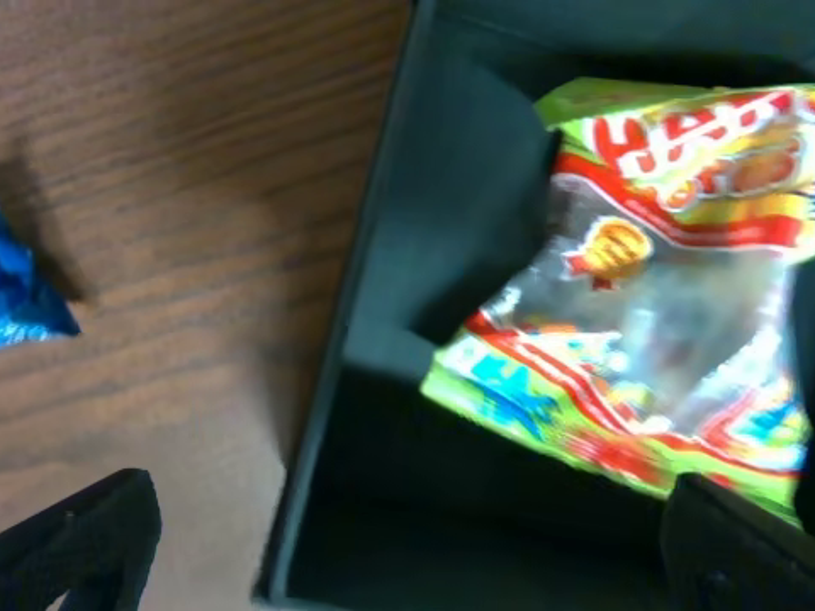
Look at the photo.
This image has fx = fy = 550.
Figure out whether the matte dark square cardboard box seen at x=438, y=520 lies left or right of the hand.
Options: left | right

right

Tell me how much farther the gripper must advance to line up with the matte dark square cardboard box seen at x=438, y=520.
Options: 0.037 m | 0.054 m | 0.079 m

0.079 m

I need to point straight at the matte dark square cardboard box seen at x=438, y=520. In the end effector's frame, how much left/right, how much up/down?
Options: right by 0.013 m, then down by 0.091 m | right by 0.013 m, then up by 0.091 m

right by 0.013 m, then down by 0.091 m

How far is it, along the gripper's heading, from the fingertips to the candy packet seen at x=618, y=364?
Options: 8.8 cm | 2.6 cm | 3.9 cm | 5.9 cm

8.8 cm

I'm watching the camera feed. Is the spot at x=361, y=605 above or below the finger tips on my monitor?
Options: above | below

below

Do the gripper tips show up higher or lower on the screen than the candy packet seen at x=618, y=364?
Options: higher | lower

lower

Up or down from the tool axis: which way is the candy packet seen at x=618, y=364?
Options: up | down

down

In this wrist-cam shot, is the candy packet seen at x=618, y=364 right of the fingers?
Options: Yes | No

Yes

